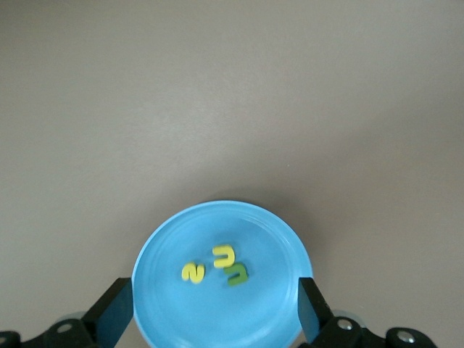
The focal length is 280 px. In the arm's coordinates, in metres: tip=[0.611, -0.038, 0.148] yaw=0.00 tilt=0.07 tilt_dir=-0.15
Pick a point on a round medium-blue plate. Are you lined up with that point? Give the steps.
Round medium-blue plate: pixel (168, 305)
Spot straight below the gripper: (215, 220)
Gap right in the image: about -0.055 m
Gap up in the image: about -0.095 m
Image right, in the arm's axes = (cos(yaw), sin(yaw)) = (cos(0.00), sin(0.00)) = (1.000, 0.000)
Image up, in the arm's axes = (-sin(yaw), cos(yaw)) = (0.000, 1.000)
Move = gap right * image right + gap up * image up = -0.055 * (1.000, 0.000) + (-0.095) * (0.000, 1.000) = (-0.055, -0.095) m
Goal = tip + move = (0.611, -0.038) + (-0.055, -0.095) = (0.556, -0.133) m
Length of the move = sqrt((-0.055)^2 + (-0.095)^2) = 0.110 m
Lined up (within 0.02 m)? 0.110 >= 0.02, so no
